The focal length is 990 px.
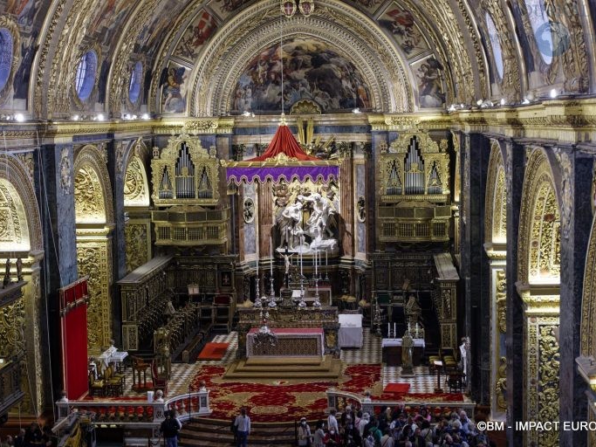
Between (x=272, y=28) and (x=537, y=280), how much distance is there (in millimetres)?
16470

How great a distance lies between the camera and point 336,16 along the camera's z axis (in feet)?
98.6

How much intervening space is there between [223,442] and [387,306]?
35.2 ft

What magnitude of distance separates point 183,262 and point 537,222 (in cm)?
1719

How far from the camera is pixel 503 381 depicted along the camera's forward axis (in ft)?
70.1

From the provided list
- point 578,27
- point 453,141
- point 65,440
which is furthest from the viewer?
point 453,141

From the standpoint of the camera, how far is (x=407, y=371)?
25638 mm

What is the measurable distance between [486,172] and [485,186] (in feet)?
1.03

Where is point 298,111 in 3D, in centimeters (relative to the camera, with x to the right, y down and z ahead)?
(3, -372, 3300)

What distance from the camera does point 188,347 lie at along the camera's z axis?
28495mm

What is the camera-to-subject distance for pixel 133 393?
24412mm

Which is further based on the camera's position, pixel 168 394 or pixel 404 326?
pixel 404 326

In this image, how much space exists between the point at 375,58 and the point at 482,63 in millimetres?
9181

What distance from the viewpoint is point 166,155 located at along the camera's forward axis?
100ft

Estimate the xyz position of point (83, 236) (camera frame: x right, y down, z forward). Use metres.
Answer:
(-5.62, 0.33, 26.10)

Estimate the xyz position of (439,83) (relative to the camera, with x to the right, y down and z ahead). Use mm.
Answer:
(4230, -4191, 29714)

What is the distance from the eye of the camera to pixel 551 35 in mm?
14275

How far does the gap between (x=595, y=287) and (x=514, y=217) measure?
516 centimetres

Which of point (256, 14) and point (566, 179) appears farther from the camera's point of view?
point (256, 14)

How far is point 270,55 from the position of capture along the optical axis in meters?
31.9

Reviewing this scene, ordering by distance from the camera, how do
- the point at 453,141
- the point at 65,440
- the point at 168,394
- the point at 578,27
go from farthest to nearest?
the point at 453,141 > the point at 168,394 > the point at 65,440 > the point at 578,27

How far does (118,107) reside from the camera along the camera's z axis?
2724cm

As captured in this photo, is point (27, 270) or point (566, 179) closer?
point (566, 179)
